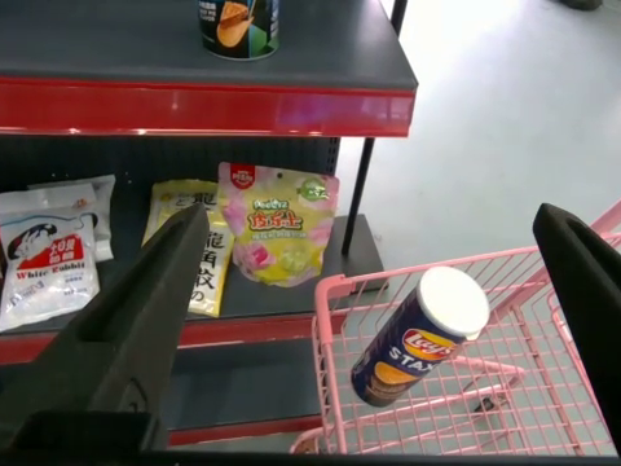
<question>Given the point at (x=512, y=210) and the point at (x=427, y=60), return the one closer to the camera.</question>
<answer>The point at (x=512, y=210).</answer>
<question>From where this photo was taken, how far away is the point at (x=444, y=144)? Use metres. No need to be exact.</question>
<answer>1.9 meters.</answer>
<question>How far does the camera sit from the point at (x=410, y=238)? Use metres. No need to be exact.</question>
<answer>1.6 meters.</answer>
